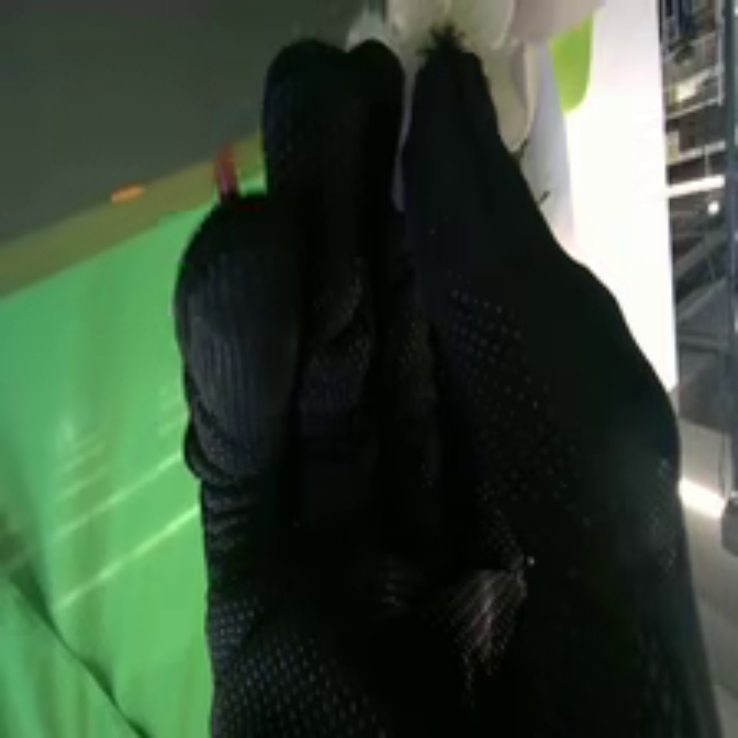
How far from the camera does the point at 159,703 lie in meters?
1.13

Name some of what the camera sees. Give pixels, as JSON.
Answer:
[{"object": "green leaf", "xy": [571, 64]}]
